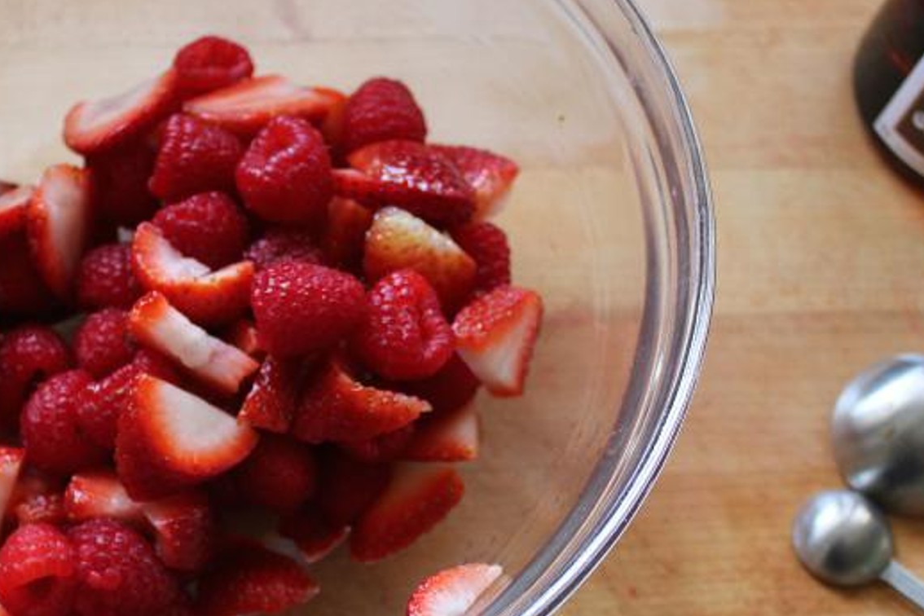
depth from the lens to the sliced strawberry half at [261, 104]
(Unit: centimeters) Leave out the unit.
42.0
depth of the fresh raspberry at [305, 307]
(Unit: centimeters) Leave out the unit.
37.8
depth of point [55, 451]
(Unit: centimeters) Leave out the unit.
39.8
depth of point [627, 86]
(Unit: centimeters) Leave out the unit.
41.4
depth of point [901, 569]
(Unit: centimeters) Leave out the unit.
41.2
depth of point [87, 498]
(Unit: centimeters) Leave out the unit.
39.2
